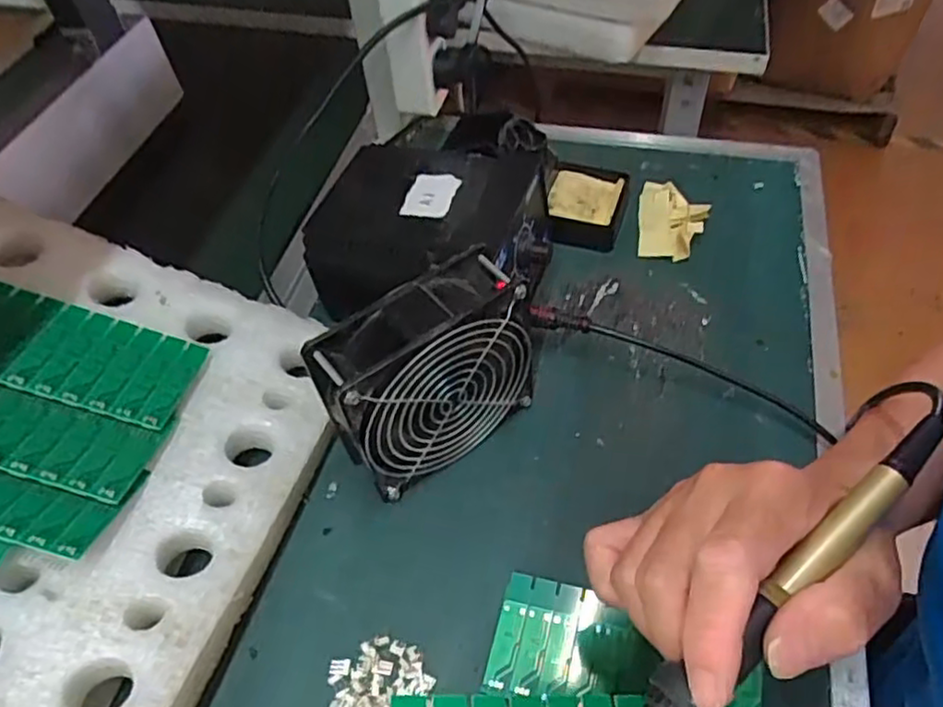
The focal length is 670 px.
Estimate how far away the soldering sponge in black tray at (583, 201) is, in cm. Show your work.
Opposite edges: (592, 167), (577, 246)
Actual size ≈ 6.6 cm
Size in pixels = sqrt((592 - 577)^2 + (246 - 167)^2) = 80 px
Depth = focal length * actual size / size in pixels = 670 * 6.6 / 80 = 55.3 cm
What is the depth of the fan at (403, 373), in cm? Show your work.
Opposite edges: (328, 413), (527, 292)
Actual size ≈ 13.6 cm
Size in pixels = sqrt((527 - 328)^2 + (413 - 292)^2) = 233 px
Depth = focal length * actual size / size in pixels = 670 * 13.6 / 233 = 39.1 cm
